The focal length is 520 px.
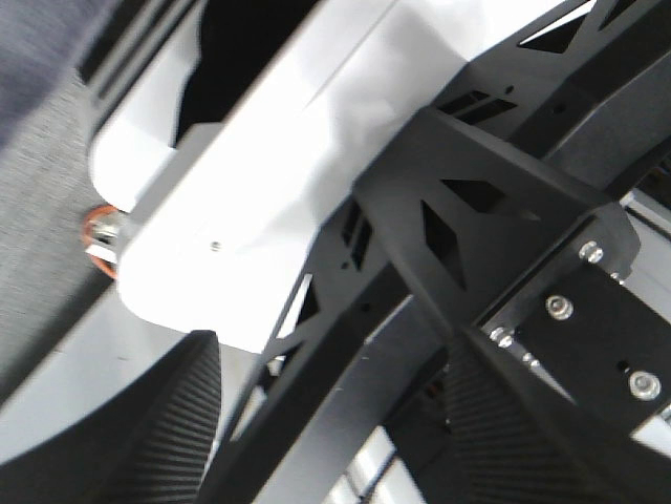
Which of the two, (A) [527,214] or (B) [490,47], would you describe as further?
(B) [490,47]

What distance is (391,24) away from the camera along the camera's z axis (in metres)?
0.35

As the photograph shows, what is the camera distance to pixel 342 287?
0.34m

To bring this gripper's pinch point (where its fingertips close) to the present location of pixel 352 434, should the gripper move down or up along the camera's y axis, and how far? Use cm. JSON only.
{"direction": "down", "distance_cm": 9.7}

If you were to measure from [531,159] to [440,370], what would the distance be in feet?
0.52

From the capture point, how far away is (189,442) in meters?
0.10

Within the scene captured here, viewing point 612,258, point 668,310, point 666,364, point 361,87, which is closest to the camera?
point 666,364

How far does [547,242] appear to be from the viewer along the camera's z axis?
207mm

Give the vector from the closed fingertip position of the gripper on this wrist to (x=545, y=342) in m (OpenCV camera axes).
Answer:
(0.087, 0.015, 0.094)

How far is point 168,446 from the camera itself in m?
0.09

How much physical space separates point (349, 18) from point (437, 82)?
0.09 m

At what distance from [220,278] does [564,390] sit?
298 mm

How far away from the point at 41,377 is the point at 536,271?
1.05m

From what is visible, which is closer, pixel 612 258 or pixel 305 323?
pixel 612 258

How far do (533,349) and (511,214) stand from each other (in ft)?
0.20

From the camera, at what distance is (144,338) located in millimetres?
844

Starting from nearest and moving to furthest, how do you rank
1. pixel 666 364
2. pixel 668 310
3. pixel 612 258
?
pixel 666 364 → pixel 612 258 → pixel 668 310

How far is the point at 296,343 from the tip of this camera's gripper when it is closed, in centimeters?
23.4

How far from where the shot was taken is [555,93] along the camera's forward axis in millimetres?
280

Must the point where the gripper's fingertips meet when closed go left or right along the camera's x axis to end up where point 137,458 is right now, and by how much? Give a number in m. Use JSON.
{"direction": "left", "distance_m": 0.027}

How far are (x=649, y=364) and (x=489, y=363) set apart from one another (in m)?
0.12

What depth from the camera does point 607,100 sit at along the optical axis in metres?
0.26

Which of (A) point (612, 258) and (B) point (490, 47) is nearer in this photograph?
(A) point (612, 258)

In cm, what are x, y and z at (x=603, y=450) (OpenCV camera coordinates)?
(3.7, 3.0, 7.1)

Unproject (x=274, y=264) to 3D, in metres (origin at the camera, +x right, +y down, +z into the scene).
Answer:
(-0.051, 0.030, 0.445)

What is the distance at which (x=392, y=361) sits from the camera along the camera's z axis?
32.4 centimetres

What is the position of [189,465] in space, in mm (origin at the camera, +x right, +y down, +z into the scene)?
(-27, 44, 97)
